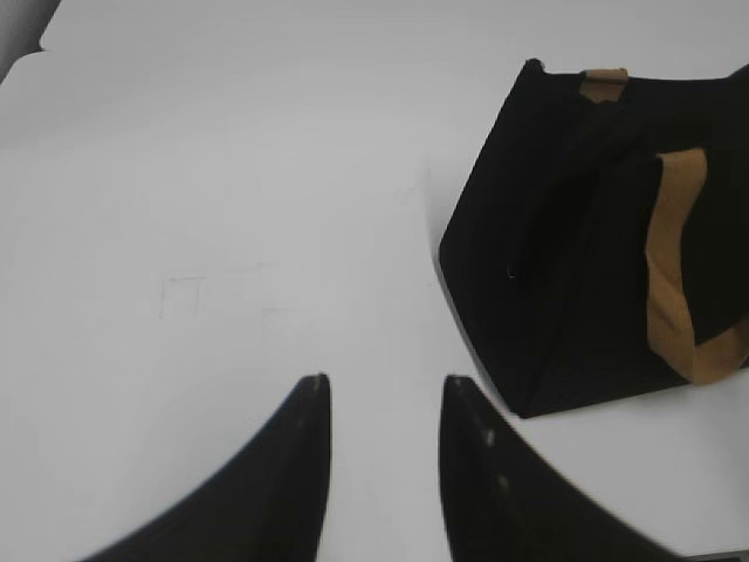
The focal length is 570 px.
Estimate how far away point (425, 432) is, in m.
0.36
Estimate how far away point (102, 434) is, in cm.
35.2
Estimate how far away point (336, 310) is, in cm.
42.7
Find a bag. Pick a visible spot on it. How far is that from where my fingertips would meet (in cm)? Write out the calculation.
Where the fingertips would meet: at (388, 420), depth ≈ 12.0 cm
Bag: at (563, 256), depth ≈ 30.8 cm
Ahead = object depth - fingertip depth = 30.8 - 12.0 = 18.8 cm
Right of the fingertips ≈ 9.7 cm
Down from the fingertips ≈ -3.7 cm
Straight-line distance = sqrt(ahead^2 + right^2 + down^2) = sqrt(18.8^2 + 9.7^2 + (-3.7)^2) = 21.5 cm
